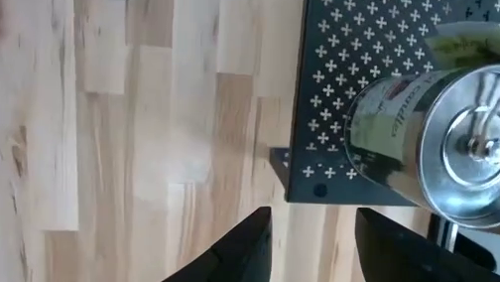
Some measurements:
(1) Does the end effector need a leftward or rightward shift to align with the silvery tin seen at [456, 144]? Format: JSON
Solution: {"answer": "right"}
